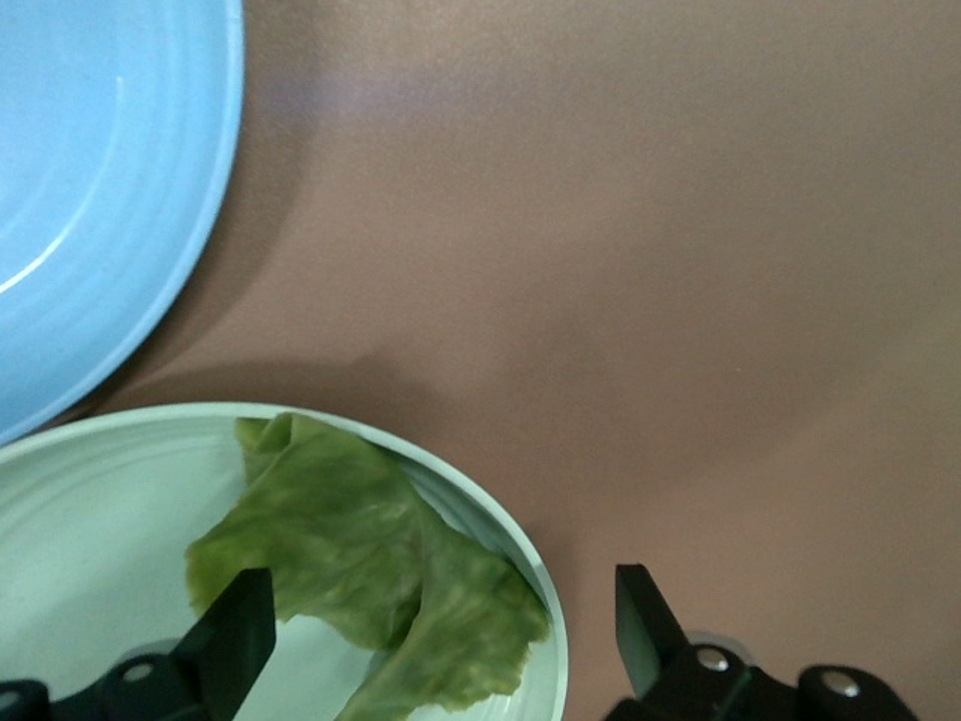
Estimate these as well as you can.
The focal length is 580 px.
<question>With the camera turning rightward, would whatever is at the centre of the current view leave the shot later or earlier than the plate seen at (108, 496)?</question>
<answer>later</answer>
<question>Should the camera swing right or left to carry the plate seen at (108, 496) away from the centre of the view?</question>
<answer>right</answer>
